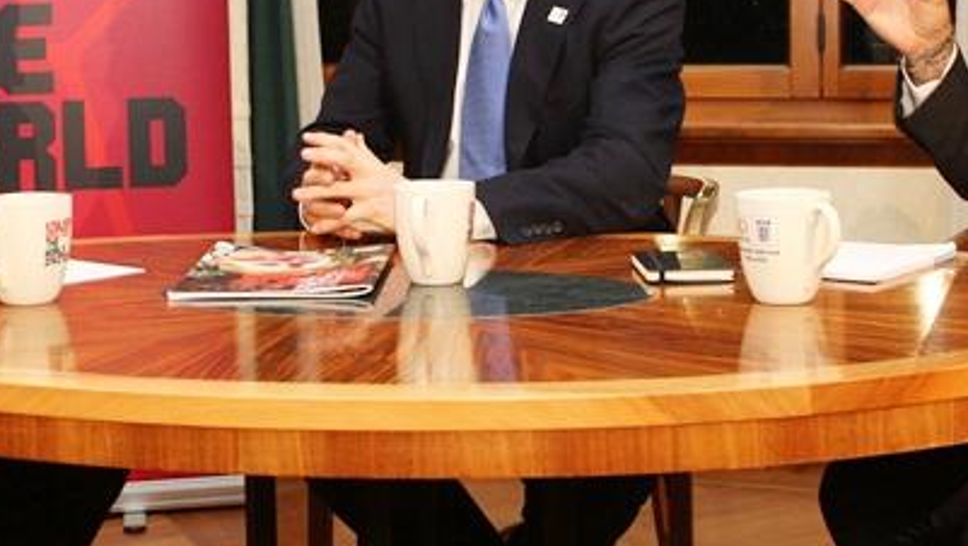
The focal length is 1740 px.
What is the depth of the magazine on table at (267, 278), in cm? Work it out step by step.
Opposite edges: (185, 272), (386, 276)
Actual size ≈ 20.1 cm
Apparent size = √((386 - 185)² + (276 - 272)²) = 201 px
Distance = focal length · actual size / apparent size = 1740 · 20.1 / 201 = 174.0 cm
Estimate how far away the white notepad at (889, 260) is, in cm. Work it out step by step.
Opposite edges: (828, 260), (951, 260)
Actual size ≈ 13.0 cm
Apparent size = 951 - 828 = 123 px
Distance = focal length · actual size / apparent size = 1740 · 13.0 / 123 = 183.9 cm
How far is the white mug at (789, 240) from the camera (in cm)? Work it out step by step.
Opposite edges: (789, 187), (789, 306)
Actual size ≈ 10.8 cm
Apparent size = 306 - 187 = 119 px
Distance = focal length · actual size / apparent size = 1740 · 10.8 / 119 = 157.9 cm
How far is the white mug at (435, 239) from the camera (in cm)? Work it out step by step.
Opposite edges: (435, 179), (435, 286)
Actual size ≈ 10.5 cm
Apparent size = 286 - 179 = 107 px
Distance = focal length · actual size / apparent size = 1740 · 10.5 / 107 = 170.7 cm
